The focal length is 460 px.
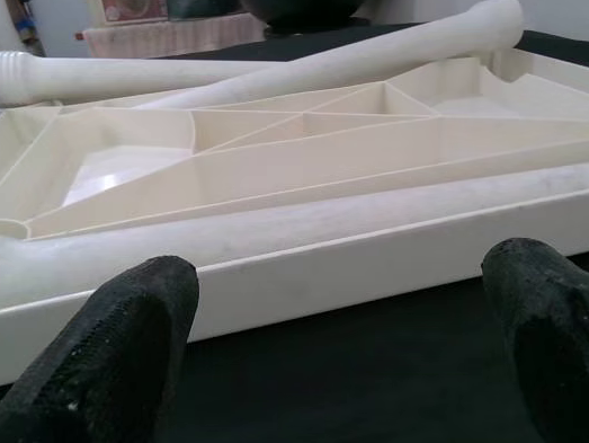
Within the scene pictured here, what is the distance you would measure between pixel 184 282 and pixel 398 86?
0.358m

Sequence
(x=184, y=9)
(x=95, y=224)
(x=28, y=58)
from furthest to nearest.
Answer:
1. (x=184, y=9)
2. (x=28, y=58)
3. (x=95, y=224)

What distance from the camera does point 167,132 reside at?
0.365 meters

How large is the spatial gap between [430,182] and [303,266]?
0.277ft

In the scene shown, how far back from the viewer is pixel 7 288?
153mm

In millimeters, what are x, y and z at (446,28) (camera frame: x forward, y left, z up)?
(423, -142, 180)

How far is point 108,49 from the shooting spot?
3.825 feet

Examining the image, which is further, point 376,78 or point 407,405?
point 376,78

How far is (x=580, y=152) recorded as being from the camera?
234 mm

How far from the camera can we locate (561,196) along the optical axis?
0.187 metres

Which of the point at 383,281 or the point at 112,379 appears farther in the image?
the point at 383,281

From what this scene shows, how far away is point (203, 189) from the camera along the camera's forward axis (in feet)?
0.862

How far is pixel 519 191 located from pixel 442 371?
89 mm

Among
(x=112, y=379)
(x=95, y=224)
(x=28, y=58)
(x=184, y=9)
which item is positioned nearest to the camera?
(x=112, y=379)

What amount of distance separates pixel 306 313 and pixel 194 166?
0.123m

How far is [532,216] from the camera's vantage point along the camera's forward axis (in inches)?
7.36

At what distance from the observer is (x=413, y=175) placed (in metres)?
0.213

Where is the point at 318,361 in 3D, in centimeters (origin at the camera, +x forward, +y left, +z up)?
(17.3, -0.9, -5.3)

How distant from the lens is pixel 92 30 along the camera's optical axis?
1141 mm

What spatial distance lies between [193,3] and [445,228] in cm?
117.3

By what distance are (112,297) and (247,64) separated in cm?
38.9

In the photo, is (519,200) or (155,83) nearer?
(519,200)

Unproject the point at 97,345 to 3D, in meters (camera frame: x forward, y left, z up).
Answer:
(0.065, 0.028, -0.017)
